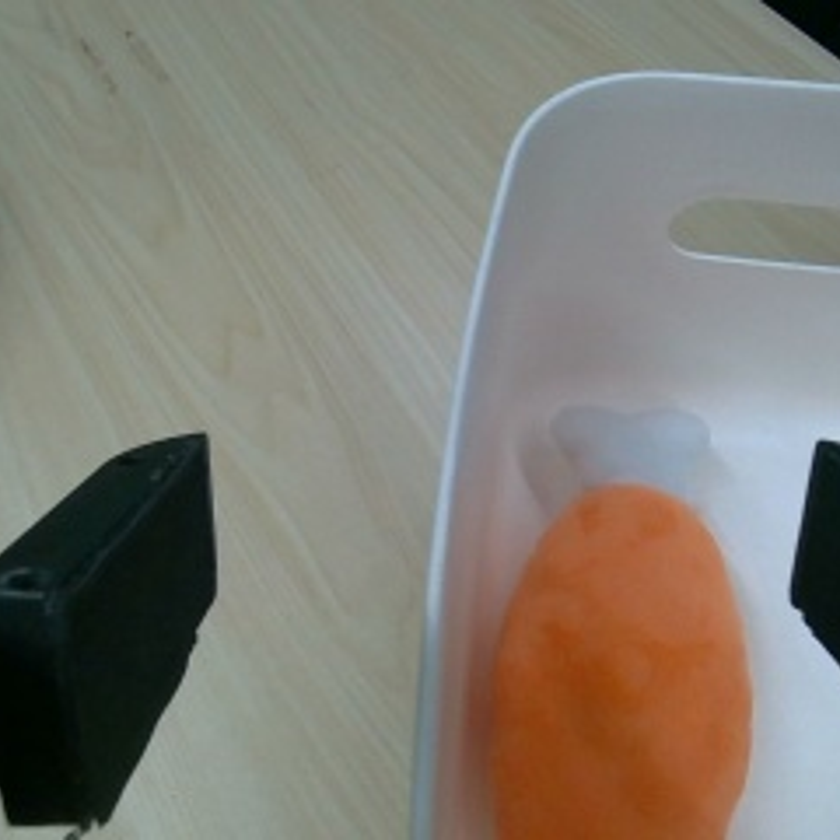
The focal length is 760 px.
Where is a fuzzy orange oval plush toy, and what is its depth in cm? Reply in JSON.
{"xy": [628, 673], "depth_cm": 23.0}
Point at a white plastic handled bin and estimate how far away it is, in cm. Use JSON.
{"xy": [810, 134], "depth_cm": 18.8}
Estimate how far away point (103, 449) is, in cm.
30.0
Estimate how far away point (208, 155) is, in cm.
37.4
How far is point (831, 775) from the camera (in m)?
0.241
